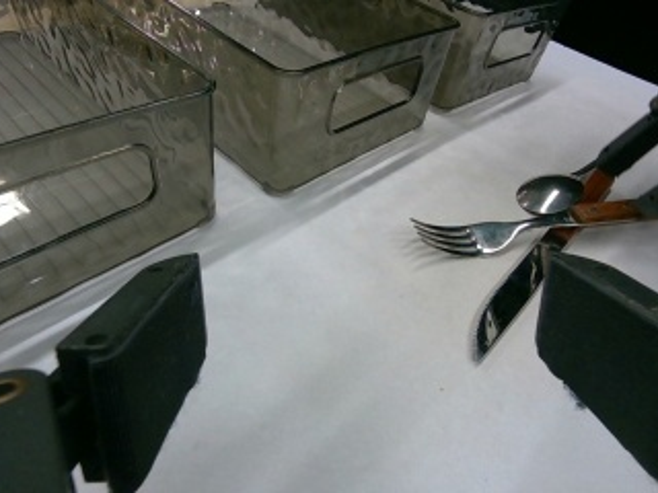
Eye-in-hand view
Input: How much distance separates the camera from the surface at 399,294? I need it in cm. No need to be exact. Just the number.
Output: 22
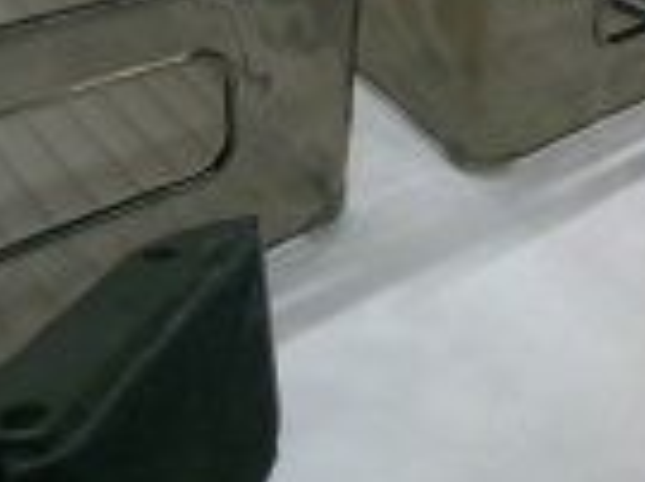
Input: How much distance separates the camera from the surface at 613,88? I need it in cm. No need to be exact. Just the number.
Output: 28
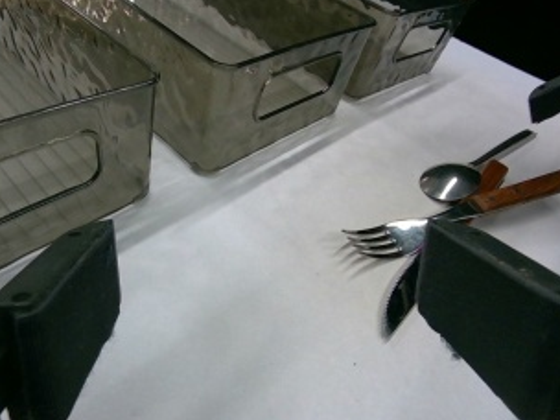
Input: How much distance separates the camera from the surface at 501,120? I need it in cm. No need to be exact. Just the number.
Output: 41
